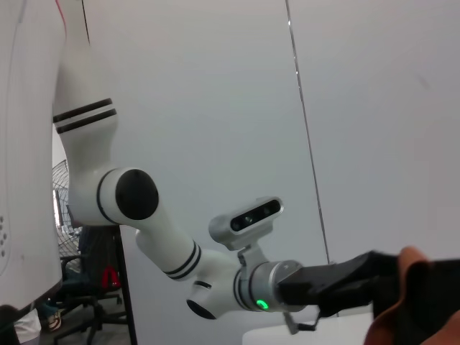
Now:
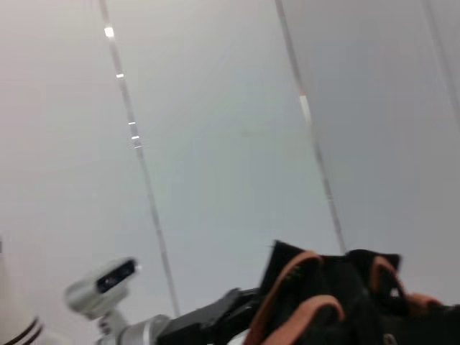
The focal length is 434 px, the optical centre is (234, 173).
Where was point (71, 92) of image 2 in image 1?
[241, 43]
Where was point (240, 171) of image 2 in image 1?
[417, 128]
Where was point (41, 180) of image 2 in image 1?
[211, 131]
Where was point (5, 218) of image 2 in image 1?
[180, 164]
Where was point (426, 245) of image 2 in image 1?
out of view
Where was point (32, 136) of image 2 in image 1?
[204, 88]
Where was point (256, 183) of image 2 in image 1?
[436, 142]
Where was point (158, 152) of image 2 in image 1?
[324, 105]
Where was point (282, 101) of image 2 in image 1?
out of view
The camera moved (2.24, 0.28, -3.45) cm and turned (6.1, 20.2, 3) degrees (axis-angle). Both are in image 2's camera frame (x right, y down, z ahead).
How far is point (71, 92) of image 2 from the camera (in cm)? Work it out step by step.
Match in image 1: (241, 43)
Lens distortion: small
Without the rotation = (241, 43) rotated by (-6.1, -20.2, -3) degrees = (78, 90)
Disparity in x = 78 - 71 = 7 px, too small to triangulate
Depth ≈ 83.5 cm
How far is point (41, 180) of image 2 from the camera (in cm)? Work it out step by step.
Match in image 1: (211, 131)
Lens distortion: small
Without the rotation = (211, 131) rotated by (-6.1, -20.2, -3) degrees = (47, 182)
Disparity in x = 47 - 41 = 6 px, too small to triangulate
Depth ≈ 80.7 cm
